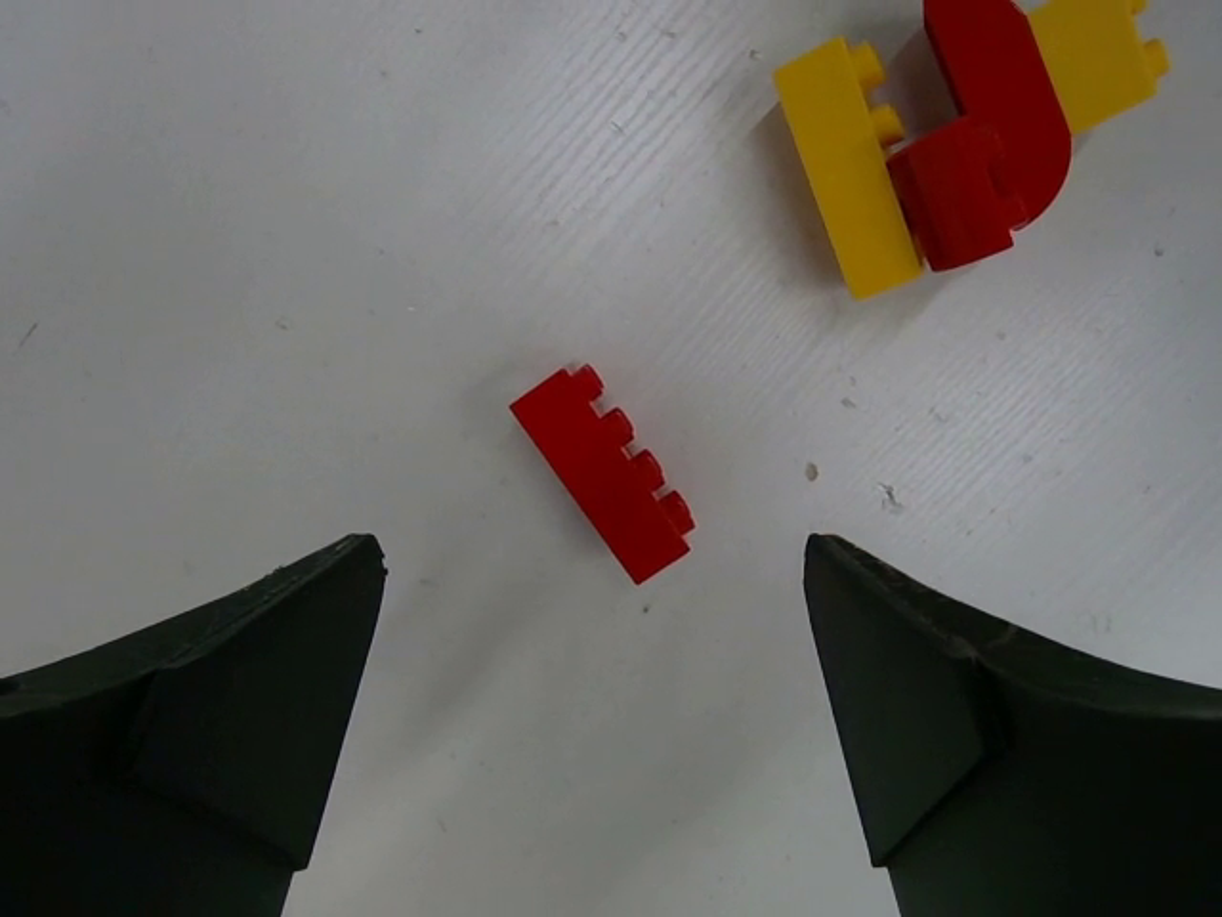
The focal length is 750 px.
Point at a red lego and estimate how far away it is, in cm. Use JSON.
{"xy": [613, 486], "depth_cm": 21.2}
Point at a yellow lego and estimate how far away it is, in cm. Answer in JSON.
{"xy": [842, 134], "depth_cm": 19.0}
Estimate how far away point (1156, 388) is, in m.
0.234
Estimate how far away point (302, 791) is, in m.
0.113
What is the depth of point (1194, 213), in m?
0.224
